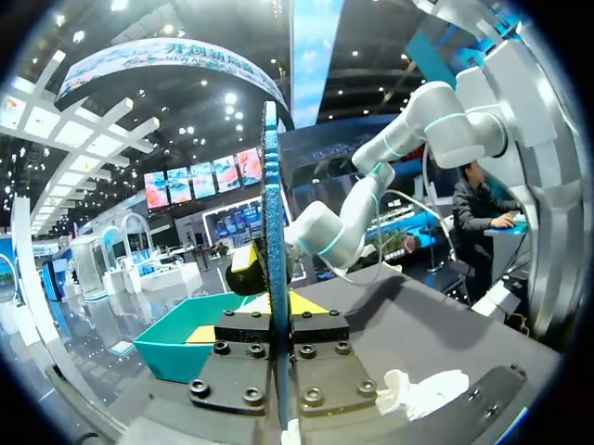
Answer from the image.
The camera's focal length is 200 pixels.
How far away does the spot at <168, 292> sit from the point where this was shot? 4.49 m
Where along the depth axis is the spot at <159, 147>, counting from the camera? 5.12 m
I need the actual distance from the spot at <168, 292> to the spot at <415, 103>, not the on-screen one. 6.03 m
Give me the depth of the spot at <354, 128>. 2.50 m
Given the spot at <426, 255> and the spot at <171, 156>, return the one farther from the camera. the spot at <171, 156>
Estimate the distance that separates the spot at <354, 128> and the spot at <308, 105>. 3.10 m
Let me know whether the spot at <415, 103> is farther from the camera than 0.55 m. no
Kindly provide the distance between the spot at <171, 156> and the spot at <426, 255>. 7.72 m
